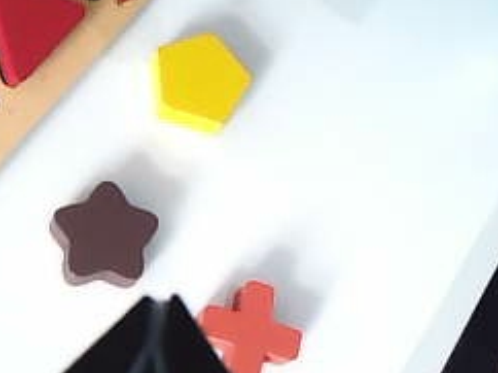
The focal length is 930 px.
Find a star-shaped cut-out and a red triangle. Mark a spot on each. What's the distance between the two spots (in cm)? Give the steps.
Star-shaped cut-out: pixel (101, 233), depth ≈ 29.2 cm
Red triangle: pixel (29, 21), depth ≈ 29.8 cm
Offset across the image ≈ 7.2 cm
Depth offset = 29.8 − 29.2 = 0.6 cm
Total distance = √(offset across the image² + depth offset²) = √(7.2² + 0.6²) = 7.2 cm
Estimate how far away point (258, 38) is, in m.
0.346
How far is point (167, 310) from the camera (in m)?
0.128
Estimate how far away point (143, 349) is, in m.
0.118
